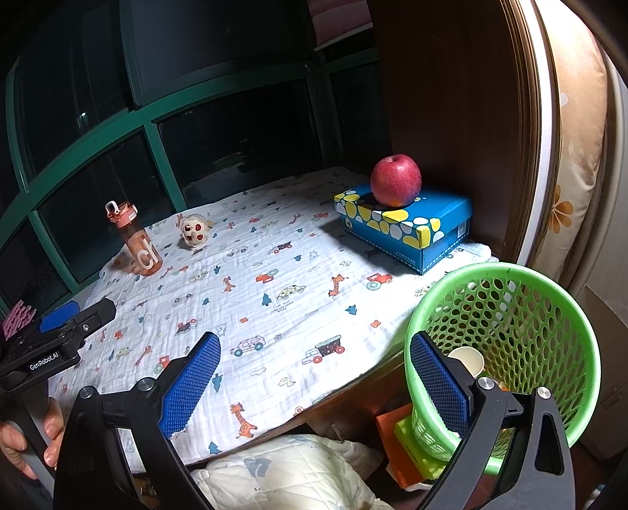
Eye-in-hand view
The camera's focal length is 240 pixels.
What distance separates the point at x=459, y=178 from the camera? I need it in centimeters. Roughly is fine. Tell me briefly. The camera sees the point at x=459, y=178 at a depth of 36cm.
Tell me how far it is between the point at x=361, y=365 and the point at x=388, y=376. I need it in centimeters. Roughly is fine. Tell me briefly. The 3D distance between the point at x=361, y=365 and the point at x=388, y=376 comes to 8cm.
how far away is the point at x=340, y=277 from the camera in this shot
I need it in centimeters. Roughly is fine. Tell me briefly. Measured from the camera, the point at x=340, y=277 is 40cm away.
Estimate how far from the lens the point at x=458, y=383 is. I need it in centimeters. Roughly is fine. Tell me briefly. The point at x=458, y=383 has a depth from the camera of 7cm.
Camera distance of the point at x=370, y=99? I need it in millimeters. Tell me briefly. The camera sees the point at x=370, y=99 at a depth of 613mm.
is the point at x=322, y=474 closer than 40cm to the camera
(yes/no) Yes.
